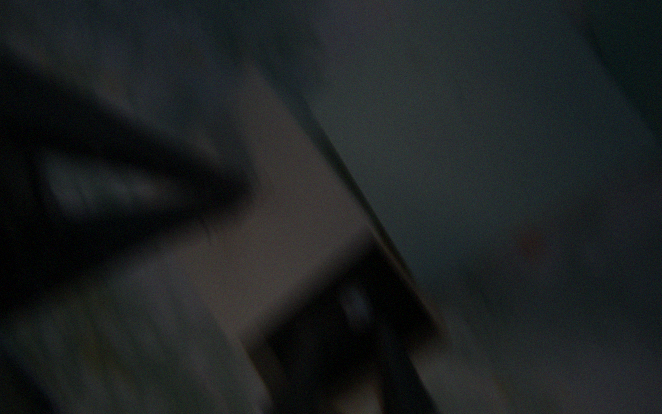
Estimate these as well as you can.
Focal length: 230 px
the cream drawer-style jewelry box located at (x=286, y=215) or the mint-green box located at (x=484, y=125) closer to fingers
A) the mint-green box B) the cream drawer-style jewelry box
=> B)
